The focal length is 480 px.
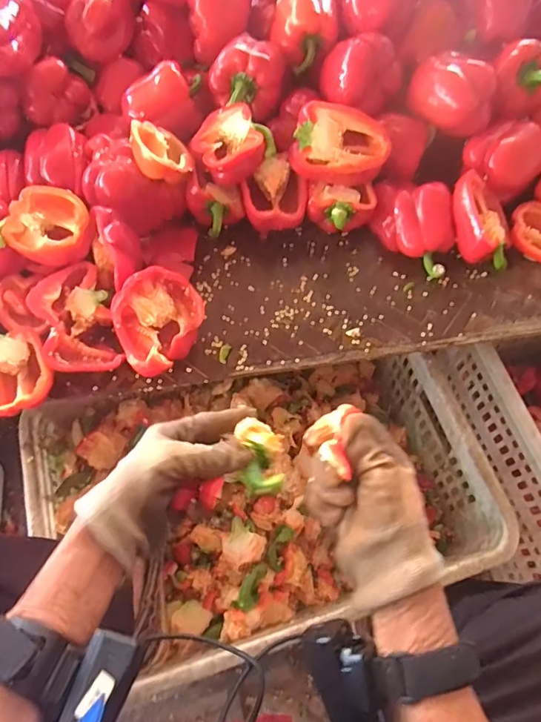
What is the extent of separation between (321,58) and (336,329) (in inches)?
13.70

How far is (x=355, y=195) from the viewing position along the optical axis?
0.57m

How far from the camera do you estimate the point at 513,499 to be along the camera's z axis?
25.35 inches

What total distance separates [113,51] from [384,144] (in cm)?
38.5

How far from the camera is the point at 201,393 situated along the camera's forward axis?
2.277ft

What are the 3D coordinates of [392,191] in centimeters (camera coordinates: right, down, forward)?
(15.2, -21.1, 59.1)

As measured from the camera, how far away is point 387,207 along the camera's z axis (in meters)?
0.59

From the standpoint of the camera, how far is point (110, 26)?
621 millimetres

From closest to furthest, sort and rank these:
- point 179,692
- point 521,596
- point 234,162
point 521,596 → point 234,162 → point 179,692

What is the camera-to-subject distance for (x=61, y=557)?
333mm

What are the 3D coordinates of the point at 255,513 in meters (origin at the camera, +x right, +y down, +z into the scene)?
(-0.020, 0.196, 0.611)

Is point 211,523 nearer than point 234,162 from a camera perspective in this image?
No

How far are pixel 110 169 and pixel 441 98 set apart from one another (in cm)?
39.0

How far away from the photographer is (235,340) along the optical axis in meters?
0.55

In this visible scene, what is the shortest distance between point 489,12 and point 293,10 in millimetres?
235

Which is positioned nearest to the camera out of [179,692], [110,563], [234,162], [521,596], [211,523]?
[110,563]

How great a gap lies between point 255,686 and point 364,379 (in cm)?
48.9

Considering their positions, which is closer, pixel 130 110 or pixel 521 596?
pixel 521 596

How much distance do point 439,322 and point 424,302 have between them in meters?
0.03

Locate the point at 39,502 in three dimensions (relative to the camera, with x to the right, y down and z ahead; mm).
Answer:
(-268, 165, 552)

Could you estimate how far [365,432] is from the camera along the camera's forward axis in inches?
14.18

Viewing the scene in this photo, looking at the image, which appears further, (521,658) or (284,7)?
(284,7)

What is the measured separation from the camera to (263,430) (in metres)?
0.41
